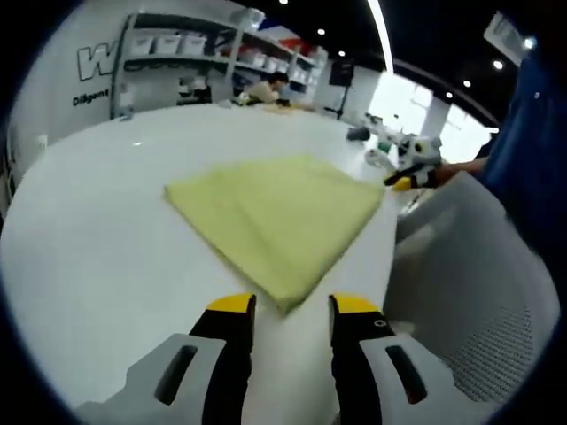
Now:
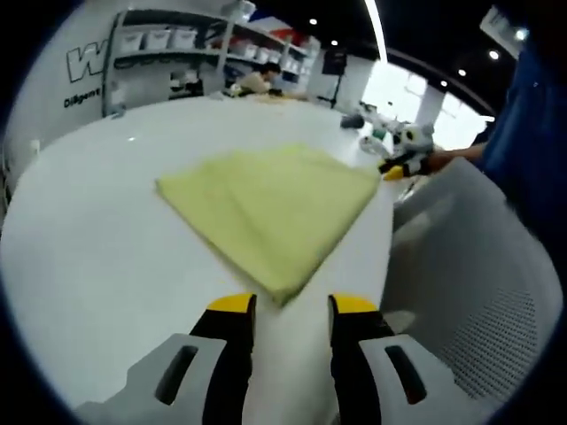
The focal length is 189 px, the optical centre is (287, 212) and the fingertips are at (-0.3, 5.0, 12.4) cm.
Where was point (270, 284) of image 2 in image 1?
[275, 292]
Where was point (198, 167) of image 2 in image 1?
[206, 175]
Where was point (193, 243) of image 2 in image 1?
[200, 250]
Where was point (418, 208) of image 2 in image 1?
[421, 221]
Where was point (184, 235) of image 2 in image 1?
[191, 241]
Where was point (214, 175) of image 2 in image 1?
[223, 184]
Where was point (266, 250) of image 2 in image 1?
[270, 259]
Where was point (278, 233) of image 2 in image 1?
[283, 243]
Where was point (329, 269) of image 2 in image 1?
[332, 280]
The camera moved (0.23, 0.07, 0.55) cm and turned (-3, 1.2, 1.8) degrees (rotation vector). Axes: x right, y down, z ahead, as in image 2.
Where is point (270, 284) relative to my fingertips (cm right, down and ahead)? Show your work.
Match in image 1: (275, 292)
Lens distortion: small
With the camera's turn undone = (275, 292) rotated by (3, -1.2, -1.8) degrees = (274, 281)
Parallax in x = 274 − 270 = 4 px, too small to triangulate
Depth ≈ 15.3 cm
Right of the camera ≈ -1.4 cm
Down from the camera ≈ 6.2 cm
From the fingertips = (right, down, depth) − fingertips = (-1.4, 6.2, 15.3) − (-0.3, 5.0, 12.4) = (-1.1, 1.2, 2.9) cm
Between the fingers? no
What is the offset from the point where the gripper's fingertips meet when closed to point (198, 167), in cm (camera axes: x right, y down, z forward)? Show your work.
Match in image 1: (206, 175)
Lens distortion: small
With the camera's turn undone = (206, 175) rotated by (3, -1.2, -1.8) degrees = (199, 167)
Parallax in x = 199 − 198 = 1 px, too small to triangulate
Depth ≈ 27.5 cm
Right of the camera ≈ -14.4 cm
Down from the camera ≈ -7.3 cm
From the fingertips = (right, down, depth) − fingertips = (-14.4, -7.3, 27.5) − (-0.3, 5.0, 12.4) = (-14.1, -12.3, 15.1) cm
Between the fingers? no
